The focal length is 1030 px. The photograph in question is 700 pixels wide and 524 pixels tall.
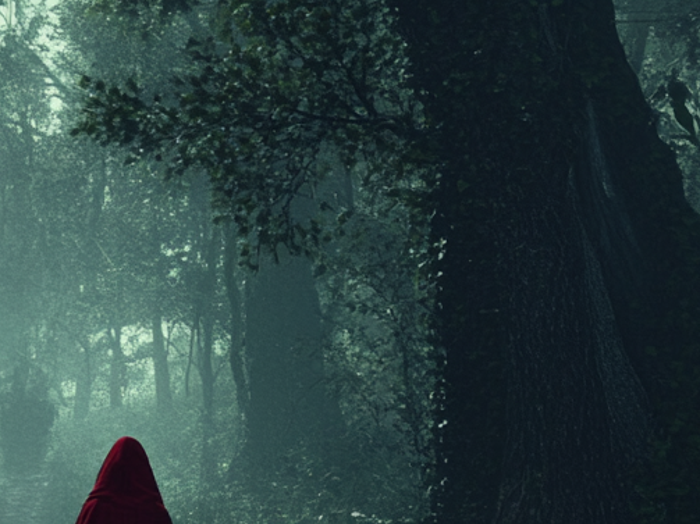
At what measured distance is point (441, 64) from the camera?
33.8ft

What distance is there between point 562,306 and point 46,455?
1419 inches

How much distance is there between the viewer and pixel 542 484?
9.37 m

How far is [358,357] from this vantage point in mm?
21194

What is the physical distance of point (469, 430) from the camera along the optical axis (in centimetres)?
1049

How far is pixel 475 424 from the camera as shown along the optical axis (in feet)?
34.3

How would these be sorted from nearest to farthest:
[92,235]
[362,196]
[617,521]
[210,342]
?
[617,521] → [362,196] → [210,342] → [92,235]

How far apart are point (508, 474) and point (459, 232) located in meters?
2.36

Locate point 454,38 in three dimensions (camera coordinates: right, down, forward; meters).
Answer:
(0.88, -2.03, 10.26)

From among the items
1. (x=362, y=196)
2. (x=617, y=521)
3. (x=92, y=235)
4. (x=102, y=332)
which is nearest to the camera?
(x=617, y=521)

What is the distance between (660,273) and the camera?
32.2 ft

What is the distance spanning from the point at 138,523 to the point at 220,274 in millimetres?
27563

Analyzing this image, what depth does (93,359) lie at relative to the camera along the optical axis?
62.6 meters

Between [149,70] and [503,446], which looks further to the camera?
[149,70]

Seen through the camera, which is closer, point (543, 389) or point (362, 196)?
point (543, 389)

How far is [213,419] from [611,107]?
77.7 feet

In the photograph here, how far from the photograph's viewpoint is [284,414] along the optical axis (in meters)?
23.5

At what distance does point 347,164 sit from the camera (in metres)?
10.7

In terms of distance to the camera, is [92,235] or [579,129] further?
[92,235]

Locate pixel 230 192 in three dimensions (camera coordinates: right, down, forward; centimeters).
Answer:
(-131, -74, 1125)

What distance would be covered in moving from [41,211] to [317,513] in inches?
1036

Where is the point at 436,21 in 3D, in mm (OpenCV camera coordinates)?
(719, -2204, 10312)

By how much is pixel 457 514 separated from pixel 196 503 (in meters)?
14.7
